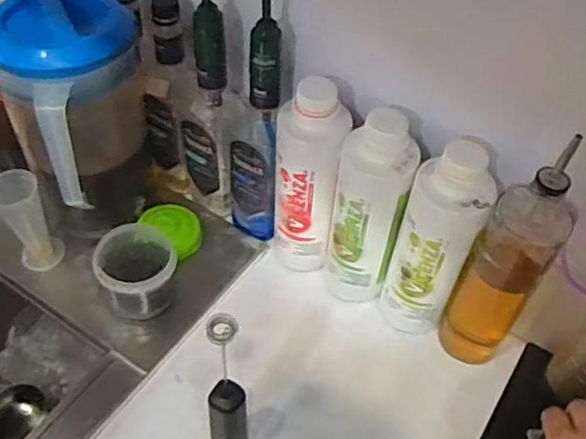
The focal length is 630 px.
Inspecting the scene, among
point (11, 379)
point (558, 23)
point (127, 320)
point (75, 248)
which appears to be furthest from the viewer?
point (11, 379)

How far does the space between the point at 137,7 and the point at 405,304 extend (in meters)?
0.466

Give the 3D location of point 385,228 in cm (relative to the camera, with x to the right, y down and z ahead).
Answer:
(9.8, 1.0, 66.9)

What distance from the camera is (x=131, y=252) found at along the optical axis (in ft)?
2.382

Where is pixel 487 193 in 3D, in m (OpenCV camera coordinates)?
(0.181, -0.024, 0.586)

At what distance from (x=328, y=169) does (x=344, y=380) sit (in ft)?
0.787

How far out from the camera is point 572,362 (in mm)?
637

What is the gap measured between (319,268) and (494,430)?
0.276 metres

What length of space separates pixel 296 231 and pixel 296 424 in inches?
8.53

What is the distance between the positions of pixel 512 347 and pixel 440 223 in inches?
9.35

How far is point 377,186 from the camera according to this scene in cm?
63.0

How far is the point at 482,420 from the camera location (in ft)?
2.251

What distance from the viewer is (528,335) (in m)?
0.745

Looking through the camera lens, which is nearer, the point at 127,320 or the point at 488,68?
the point at 488,68

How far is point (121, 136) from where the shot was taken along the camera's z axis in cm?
73.1

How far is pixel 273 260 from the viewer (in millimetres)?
808

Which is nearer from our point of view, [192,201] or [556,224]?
[556,224]

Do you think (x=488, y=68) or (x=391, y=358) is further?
(x=391, y=358)

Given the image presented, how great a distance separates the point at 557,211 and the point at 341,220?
21.7 cm

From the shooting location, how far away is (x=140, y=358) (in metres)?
0.705

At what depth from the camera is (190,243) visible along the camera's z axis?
2.560ft

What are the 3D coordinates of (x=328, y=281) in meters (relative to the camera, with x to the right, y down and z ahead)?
(0.044, 0.078, 0.793)

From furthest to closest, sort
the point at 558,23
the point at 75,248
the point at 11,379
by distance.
the point at 11,379 > the point at 75,248 > the point at 558,23
